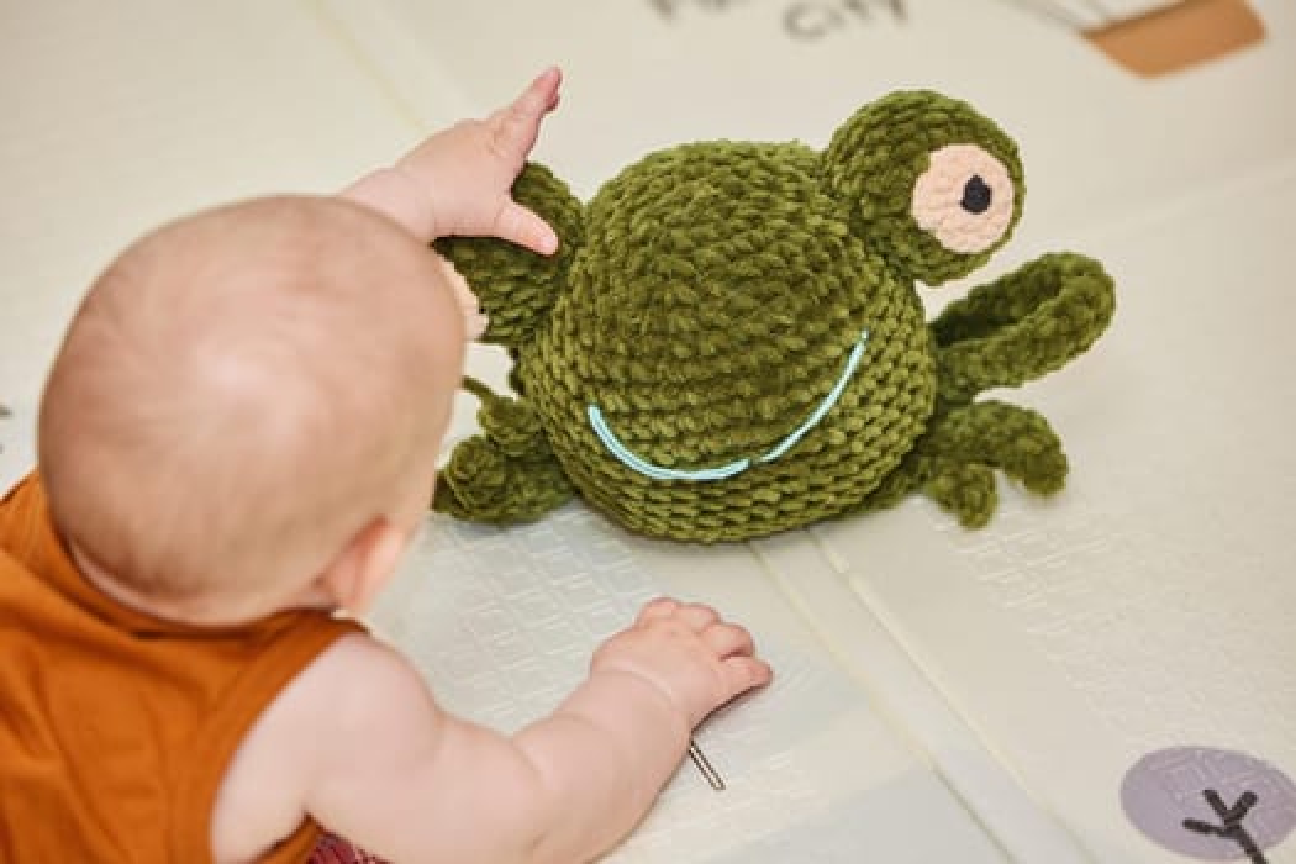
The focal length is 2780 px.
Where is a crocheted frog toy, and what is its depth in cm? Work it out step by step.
Location: (771, 334)
Opposite edges: (470, 388), (1102, 270)
Apparent span = √((1102 − 470)² + (388 − 270)²) = 643 px
True span ≈ 24.0 cm
Distance from the camera = focal length × true span / apparent span = 2780 × 24.0 / 643 = 103.8 cm
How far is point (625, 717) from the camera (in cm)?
100.5
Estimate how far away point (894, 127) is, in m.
1.033
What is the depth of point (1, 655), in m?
0.913
